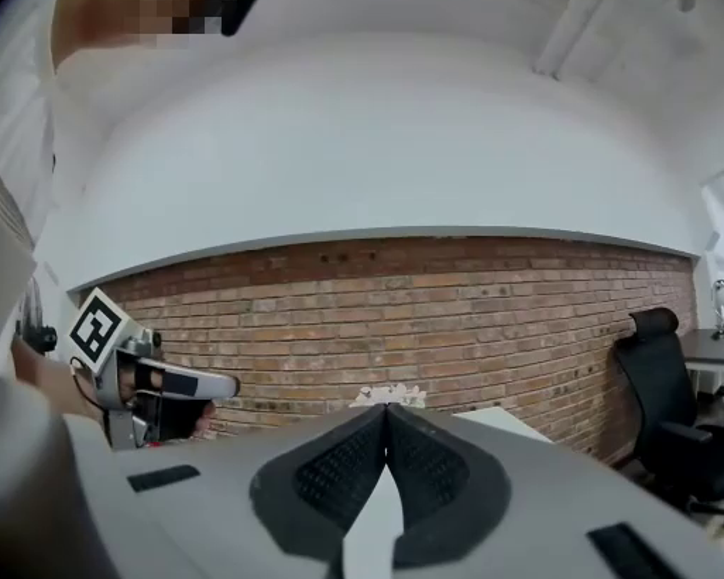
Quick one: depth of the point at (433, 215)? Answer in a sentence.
That's 0.711 m.
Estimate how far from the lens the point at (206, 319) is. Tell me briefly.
0.883 m, roughly.
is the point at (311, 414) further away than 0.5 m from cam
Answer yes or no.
Yes.
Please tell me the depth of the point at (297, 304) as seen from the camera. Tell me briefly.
Roughly 0.849 m.
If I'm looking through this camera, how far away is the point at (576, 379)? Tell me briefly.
Somewhere near 0.652 m.
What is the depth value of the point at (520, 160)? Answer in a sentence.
The camera is 0.726 m from the point at (520, 160).
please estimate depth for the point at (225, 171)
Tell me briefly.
Roughly 0.834 m from the viewpoint.
